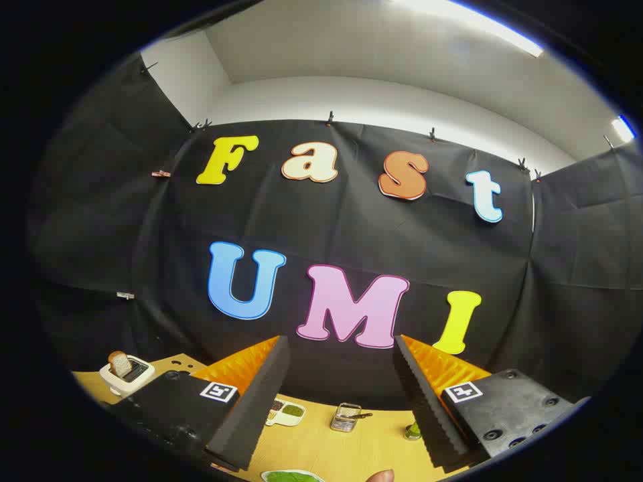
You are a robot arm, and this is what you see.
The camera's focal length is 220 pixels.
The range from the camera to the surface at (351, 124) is 34.9 in.
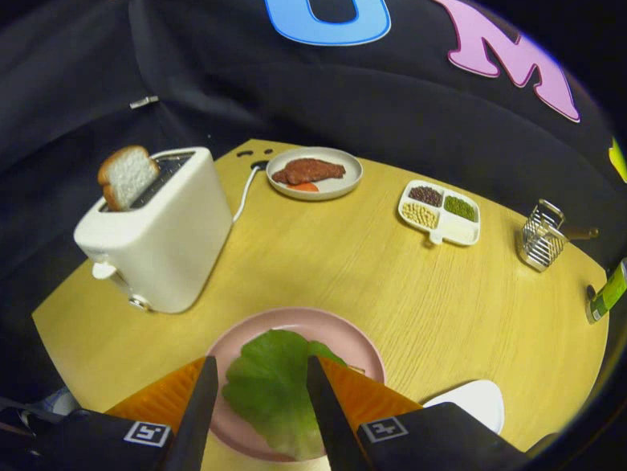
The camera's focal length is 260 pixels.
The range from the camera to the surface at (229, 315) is 12.2 in.
